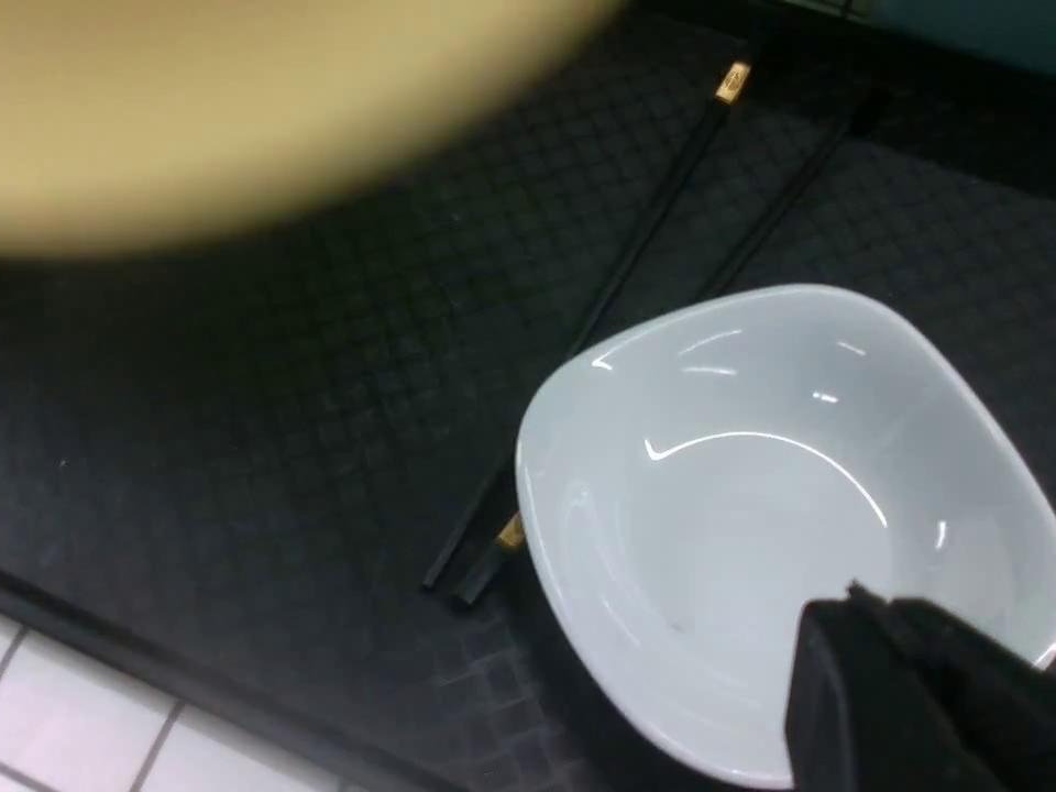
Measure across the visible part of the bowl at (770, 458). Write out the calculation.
True size ≈ 13.1 cm
Edges: (561, 626), (996, 423)
Size in the image = √((996 − 561)² + (626 − 423)²) = 480 px
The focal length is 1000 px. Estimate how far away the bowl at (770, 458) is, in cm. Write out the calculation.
Distance = focal length × true size ÷ size in the image = 1000 × 13.1 ÷ 480 = 27.3 cm
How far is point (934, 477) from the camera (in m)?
0.28
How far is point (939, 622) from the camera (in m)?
0.10
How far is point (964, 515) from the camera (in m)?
0.27
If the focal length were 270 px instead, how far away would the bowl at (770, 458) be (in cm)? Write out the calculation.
Distance = focal length × true size ÷ size in the image = 270 × 13.1 ÷ 480 = 7.4 cm
